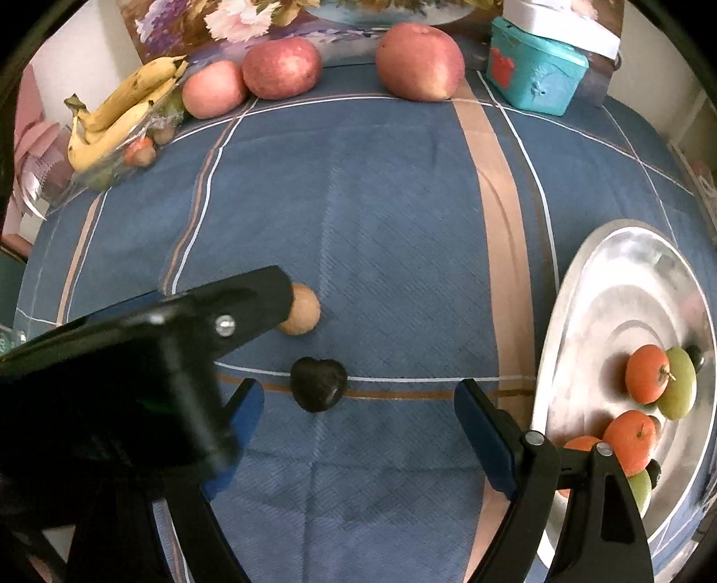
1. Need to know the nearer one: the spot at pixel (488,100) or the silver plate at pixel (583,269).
silver plate at pixel (583,269)
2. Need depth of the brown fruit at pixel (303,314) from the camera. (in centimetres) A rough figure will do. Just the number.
12
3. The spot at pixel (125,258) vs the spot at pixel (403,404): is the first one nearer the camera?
No
